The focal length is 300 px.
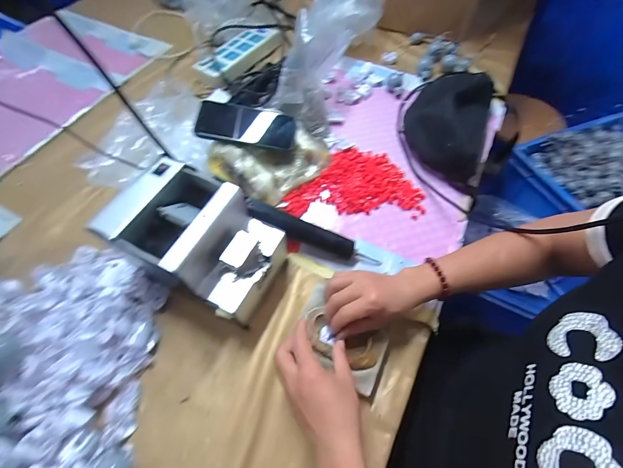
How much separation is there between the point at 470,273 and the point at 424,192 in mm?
208

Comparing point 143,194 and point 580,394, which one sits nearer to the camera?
point 580,394

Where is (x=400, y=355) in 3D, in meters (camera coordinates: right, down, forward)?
(0.120, 0.164, 0.410)

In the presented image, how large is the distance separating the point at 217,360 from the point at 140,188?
0.239 metres

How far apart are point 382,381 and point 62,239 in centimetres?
55.9

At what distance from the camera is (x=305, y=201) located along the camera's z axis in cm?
52.9

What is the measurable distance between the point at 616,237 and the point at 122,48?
117.5 cm

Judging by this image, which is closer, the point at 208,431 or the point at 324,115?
the point at 208,431

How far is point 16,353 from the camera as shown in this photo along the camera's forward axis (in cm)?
35.6

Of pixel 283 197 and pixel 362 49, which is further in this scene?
pixel 362 49

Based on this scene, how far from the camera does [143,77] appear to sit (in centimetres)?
78.8

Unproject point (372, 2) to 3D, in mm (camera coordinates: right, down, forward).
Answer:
(151, -572, 752)

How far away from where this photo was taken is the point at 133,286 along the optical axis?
17.31 inches

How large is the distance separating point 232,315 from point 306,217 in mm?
237

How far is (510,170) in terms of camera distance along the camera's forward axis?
2.933 feet

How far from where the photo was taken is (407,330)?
422 mm

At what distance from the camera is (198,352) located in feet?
1.332

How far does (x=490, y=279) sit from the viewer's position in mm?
368

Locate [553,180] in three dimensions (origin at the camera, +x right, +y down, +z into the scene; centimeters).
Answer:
(64.1, -14.2, 80.8)

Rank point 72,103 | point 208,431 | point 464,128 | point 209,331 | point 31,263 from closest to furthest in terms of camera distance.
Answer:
point 208,431, point 209,331, point 31,263, point 464,128, point 72,103

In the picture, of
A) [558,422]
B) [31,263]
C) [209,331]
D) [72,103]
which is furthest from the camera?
[72,103]

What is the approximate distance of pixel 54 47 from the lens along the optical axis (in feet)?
3.064

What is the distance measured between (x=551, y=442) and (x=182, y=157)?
1.767 ft
